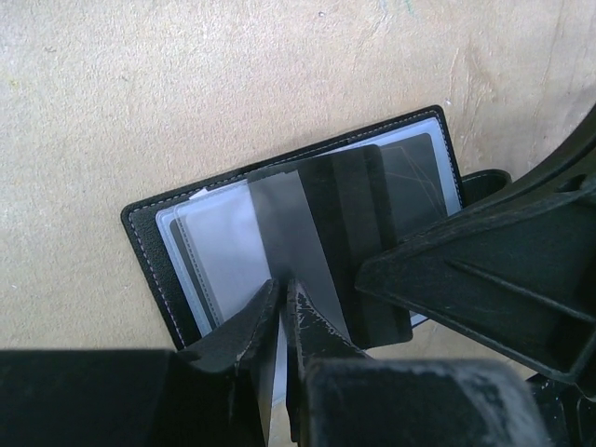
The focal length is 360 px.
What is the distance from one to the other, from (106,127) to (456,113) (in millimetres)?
168

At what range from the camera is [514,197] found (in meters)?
0.133

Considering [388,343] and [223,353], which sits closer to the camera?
[223,353]

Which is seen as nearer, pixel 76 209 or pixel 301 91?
pixel 76 209

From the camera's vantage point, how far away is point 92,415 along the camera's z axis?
0.100ft

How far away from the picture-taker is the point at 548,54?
0.213 metres

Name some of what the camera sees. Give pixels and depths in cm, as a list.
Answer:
- dark card (358, 233): 16.6 cm
- beige table (186, 84): 14.4 cm

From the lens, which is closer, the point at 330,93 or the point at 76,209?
the point at 76,209

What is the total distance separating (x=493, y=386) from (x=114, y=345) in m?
0.146

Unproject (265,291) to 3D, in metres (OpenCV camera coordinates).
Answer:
(-0.013, 0.022, 0.126)

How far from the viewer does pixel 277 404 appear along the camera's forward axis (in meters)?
0.168

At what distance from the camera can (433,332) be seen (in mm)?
198

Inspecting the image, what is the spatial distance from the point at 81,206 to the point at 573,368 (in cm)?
18.0

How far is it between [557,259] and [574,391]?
17.1 centimetres

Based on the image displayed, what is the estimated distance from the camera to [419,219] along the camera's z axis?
0.580ft

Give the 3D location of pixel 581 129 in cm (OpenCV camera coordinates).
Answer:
(10.6, -3.7, 13.6)

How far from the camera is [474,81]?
0.195 metres

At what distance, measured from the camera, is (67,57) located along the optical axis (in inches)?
5.07
